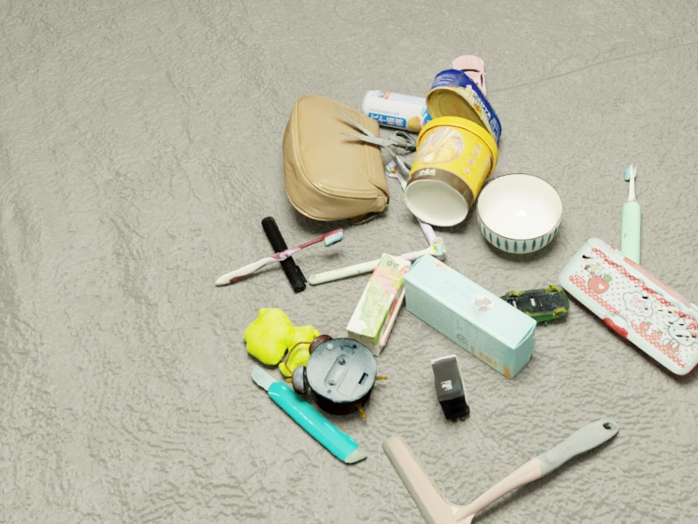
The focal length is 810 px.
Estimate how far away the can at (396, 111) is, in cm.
126.7
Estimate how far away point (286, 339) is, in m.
1.01
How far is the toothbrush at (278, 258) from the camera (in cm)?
109.5
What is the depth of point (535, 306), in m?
1.02
